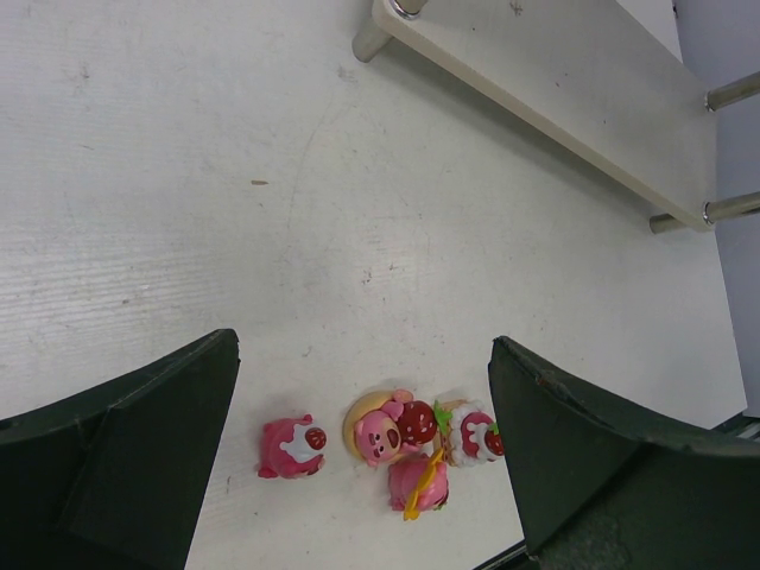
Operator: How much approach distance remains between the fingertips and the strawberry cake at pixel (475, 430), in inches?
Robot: 2.6
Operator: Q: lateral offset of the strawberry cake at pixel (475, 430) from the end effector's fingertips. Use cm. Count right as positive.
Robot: 8.1
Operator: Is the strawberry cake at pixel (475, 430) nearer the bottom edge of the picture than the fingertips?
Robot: yes
